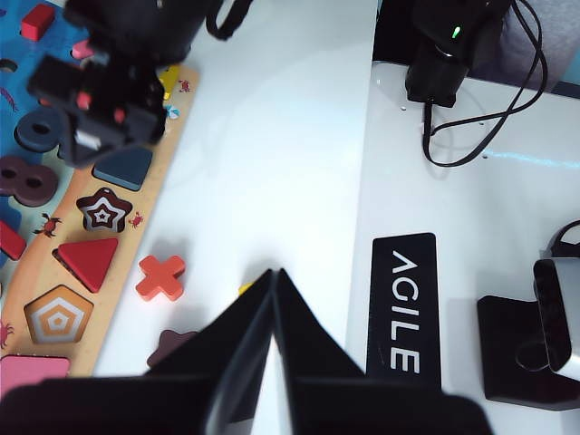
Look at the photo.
Q: Would the black plate at [403, 303] go between two walls 10 cm apart?
[A] No
[B] Yes
A: B
Q: Checking: how far is the black plate at [403, 303] from the white table at [273, 137]?
[A] 25.2 cm
[B] 14.2 cm
A: A
Q: What's the camera depth reading for the black plate at [403, 303]?
[A] 94.9 cm
[B] 48.5 cm
A: B
Q: From end to end, how long is the black plate at [403, 303]?
[A] 8.2 cm
[B] 36.3 cm
[C] 17.2 cm
[D] 76.6 cm
A: C
